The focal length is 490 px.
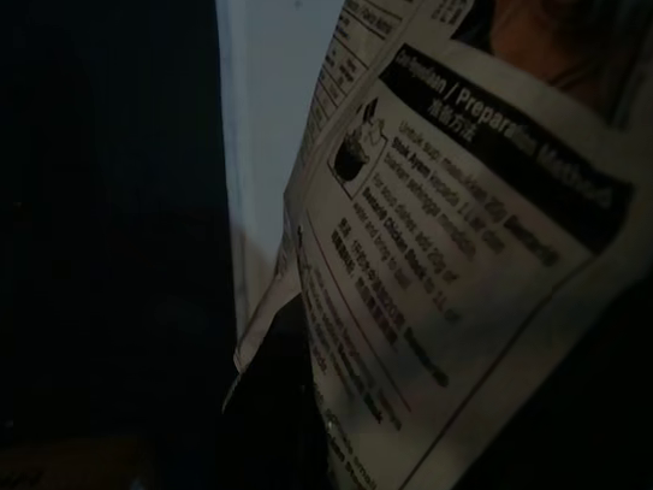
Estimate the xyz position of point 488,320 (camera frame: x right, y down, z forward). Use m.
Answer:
(0.025, 0.012, 0.074)

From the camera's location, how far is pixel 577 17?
72 mm

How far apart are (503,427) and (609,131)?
44mm

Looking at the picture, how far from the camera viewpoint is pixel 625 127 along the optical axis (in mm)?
65

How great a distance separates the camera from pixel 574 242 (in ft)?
0.22

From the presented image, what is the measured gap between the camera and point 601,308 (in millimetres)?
64

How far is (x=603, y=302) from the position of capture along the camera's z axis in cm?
6.4

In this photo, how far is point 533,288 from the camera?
70 millimetres

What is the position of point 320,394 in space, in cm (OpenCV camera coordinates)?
(-0.1, 2.2, 7.1)

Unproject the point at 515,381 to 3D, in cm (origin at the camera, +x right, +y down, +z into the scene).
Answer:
(2.7, 2.0, 7.0)

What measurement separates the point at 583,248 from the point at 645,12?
3.1cm

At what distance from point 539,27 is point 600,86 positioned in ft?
0.05

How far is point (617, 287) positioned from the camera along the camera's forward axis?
0.06 metres

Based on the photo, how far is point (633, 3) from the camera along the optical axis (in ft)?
0.22

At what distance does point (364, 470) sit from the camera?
6.6 centimetres

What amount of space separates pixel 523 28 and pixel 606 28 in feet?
0.04

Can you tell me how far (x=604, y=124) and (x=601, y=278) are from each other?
0.02 meters
